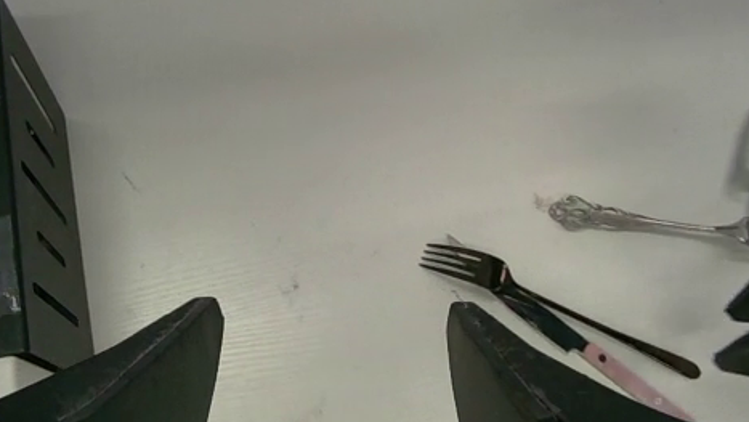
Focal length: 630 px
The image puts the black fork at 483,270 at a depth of 426 mm.
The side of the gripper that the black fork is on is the right.
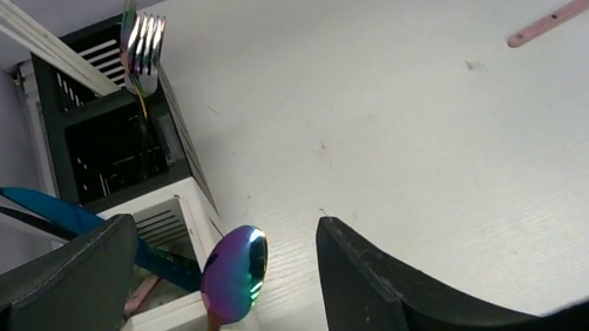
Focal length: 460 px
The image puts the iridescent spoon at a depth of 288 mm.
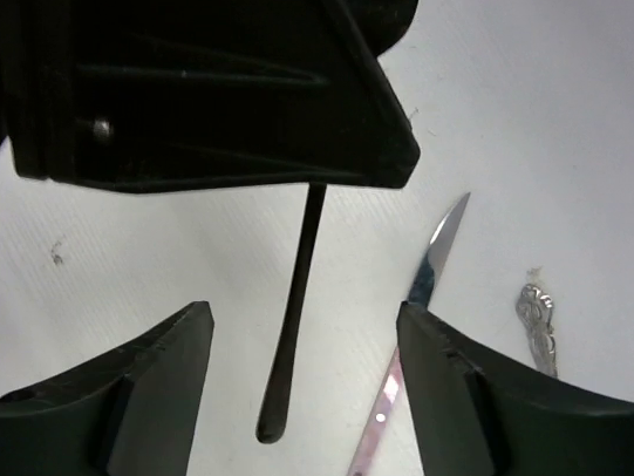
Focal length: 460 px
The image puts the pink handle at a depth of 343 mm.
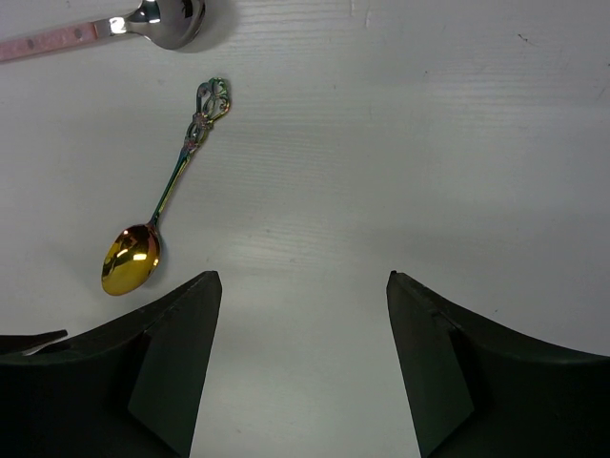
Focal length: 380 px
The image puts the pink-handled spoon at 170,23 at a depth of 227 mm.
